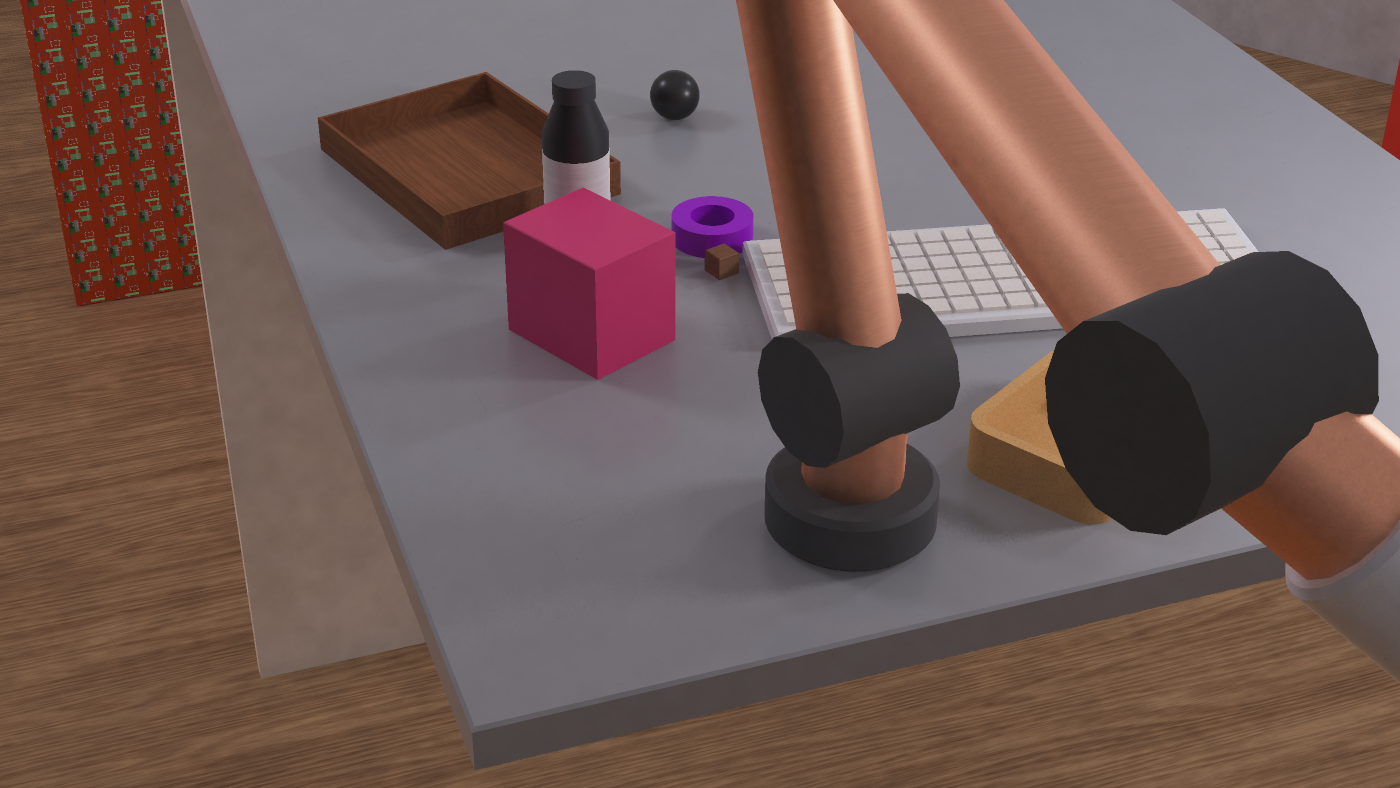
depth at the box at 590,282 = 1.29 m.
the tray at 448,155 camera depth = 1.59 m.
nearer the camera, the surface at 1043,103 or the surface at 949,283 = The surface at 1043,103.
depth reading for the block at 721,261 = 1.43 m.
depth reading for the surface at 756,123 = 1.64 m.
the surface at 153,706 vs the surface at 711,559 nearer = The surface at 711,559.
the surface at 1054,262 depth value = 0.74 m.
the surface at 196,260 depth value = 3.23 m.
